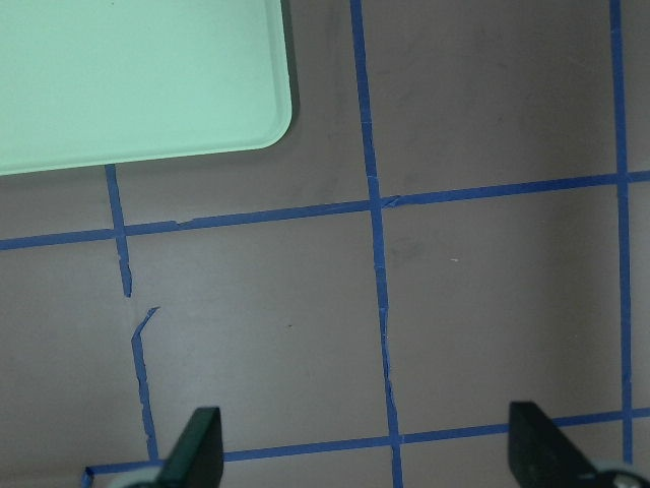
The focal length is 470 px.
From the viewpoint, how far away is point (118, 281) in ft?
1.485

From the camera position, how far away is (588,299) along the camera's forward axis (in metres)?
0.461

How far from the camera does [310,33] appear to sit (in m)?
0.427

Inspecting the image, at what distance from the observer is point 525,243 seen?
453mm

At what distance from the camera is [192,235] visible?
1.471ft

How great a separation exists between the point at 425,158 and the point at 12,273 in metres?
0.408

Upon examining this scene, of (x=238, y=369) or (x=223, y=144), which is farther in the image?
(x=238, y=369)

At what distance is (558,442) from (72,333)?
45.8cm

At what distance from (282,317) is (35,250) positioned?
0.244 meters

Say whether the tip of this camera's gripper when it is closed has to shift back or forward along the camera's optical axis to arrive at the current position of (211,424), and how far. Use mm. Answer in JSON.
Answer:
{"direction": "back", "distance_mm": 26}

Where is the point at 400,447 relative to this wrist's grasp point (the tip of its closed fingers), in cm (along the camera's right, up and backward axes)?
(6.3, -14.7, -31.7)

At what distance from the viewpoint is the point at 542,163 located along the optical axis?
444mm

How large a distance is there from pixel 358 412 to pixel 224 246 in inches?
8.30

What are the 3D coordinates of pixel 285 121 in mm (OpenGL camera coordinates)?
(-37, 114, -432)

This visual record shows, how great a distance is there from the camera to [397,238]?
0.451 metres

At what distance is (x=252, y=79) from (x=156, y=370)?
0.962ft

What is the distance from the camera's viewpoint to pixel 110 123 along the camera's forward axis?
1.416 ft

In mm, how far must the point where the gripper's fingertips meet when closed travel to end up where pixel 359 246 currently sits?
297

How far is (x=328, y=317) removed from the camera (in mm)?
460

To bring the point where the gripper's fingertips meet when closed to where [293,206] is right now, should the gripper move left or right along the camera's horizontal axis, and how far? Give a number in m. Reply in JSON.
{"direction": "left", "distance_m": 0.044}

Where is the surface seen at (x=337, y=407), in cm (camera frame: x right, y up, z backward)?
(1.1, -16.1, -47.1)

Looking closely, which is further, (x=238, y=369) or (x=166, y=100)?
(x=238, y=369)

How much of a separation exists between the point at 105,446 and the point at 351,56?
450mm

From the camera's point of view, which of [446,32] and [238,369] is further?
[238,369]

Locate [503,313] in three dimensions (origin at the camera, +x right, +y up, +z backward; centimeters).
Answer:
(17.3, -6.7, -46.2)
